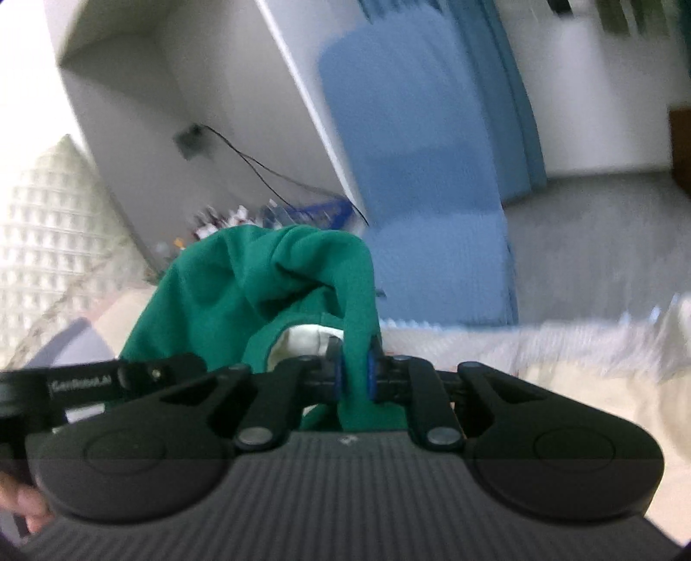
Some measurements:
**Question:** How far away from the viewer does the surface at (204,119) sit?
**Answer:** approximately 39.2 inches

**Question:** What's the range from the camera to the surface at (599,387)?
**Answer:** approximately 6.7 inches

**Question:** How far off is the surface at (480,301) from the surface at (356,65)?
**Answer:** approximately 30.6 inches

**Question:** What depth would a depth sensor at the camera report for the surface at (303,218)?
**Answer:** approximately 38.2 inches

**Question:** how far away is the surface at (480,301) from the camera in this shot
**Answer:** approximately 21.8 inches

